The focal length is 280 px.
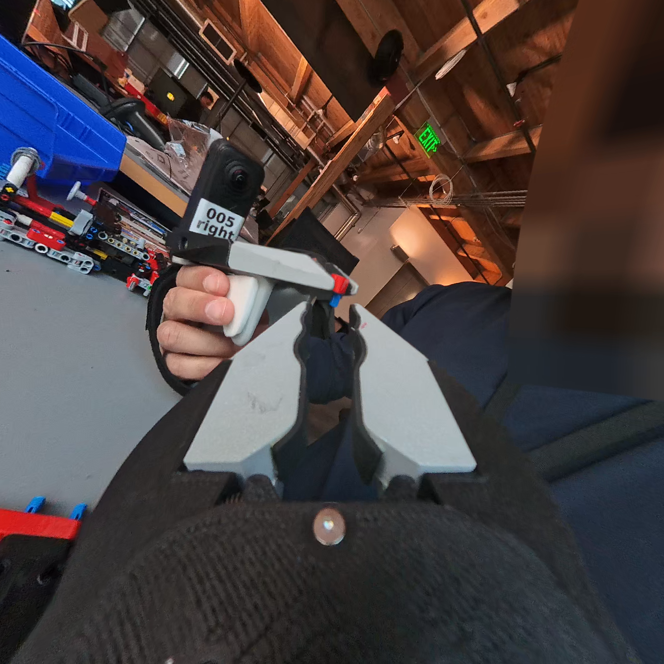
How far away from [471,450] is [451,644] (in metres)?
0.036

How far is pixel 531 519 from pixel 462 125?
492.8cm

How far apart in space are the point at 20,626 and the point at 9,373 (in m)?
0.124

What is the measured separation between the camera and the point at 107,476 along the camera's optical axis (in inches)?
5.94

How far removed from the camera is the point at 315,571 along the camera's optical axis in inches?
1.75

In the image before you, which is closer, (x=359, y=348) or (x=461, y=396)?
(x=461, y=396)

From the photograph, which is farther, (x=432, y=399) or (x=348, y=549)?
(x=432, y=399)

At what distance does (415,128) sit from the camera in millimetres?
3629

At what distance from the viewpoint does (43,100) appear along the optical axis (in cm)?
27.9

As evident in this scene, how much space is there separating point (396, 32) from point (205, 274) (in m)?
4.216

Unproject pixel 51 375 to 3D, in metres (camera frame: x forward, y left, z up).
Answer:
(0.172, 0.174, -0.027)

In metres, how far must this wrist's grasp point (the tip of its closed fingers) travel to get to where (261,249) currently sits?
0.049

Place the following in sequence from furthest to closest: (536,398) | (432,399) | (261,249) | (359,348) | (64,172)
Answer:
(64,172) → (536,398) → (261,249) → (359,348) → (432,399)

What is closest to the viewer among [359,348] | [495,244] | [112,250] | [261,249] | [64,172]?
[359,348]

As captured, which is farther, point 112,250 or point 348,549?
point 112,250

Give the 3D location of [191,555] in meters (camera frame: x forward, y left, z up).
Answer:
(0.046, 0.023, -0.037)

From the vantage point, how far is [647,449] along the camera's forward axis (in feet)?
0.593

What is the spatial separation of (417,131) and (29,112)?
4.356 m

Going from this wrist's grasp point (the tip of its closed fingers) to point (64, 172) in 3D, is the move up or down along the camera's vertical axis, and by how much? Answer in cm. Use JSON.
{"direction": "up", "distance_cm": 18.0}

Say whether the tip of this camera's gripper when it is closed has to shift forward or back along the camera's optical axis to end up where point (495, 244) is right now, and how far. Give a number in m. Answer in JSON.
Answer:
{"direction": "forward", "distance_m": 4.586}

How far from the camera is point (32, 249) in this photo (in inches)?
9.79

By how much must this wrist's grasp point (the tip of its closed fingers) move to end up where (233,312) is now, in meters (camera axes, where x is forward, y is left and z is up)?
(0.012, 0.057, -0.003)

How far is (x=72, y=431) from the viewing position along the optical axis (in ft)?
0.512

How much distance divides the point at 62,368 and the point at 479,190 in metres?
4.983

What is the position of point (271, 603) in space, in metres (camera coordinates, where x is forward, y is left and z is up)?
(0.041, 0.009, -0.040)

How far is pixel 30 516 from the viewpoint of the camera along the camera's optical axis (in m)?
0.114

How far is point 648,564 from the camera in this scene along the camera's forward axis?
0.502 ft
